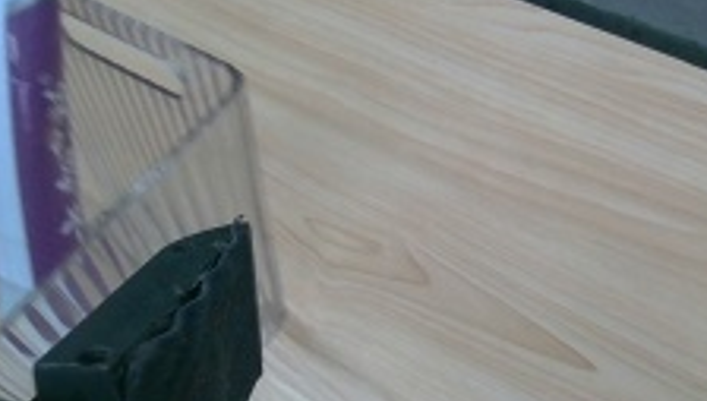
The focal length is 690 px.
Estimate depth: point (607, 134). 31.6 centimeters
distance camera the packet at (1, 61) 20.8 centimeters
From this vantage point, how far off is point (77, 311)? 16.4 centimeters
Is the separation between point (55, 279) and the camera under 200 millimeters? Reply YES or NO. YES
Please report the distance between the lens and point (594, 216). 28.7 centimeters
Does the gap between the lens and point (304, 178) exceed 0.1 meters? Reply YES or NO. YES
